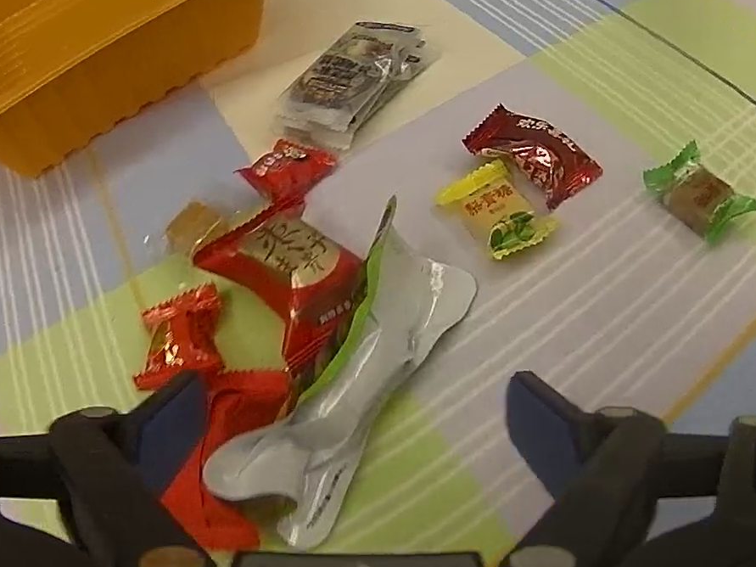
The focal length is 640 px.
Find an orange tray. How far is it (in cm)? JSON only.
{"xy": [75, 17], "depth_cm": 40.9}
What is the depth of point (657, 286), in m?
0.217
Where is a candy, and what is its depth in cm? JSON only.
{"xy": [541, 151], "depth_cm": 24.8}
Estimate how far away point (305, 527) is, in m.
0.179
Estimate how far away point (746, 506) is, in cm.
6.3
